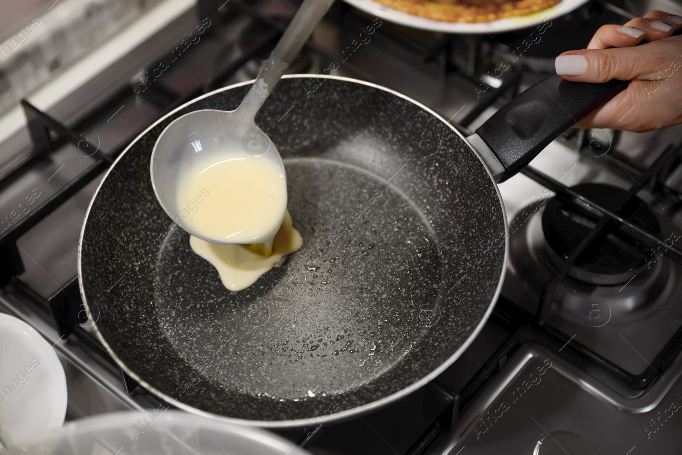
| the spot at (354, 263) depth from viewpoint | 64.0cm |
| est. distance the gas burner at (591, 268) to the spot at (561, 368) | 6.5cm |
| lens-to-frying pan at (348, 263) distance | 64.0cm |
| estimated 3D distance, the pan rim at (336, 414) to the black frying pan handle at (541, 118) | 20.7cm |
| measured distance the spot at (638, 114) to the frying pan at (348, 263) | 20.4cm |
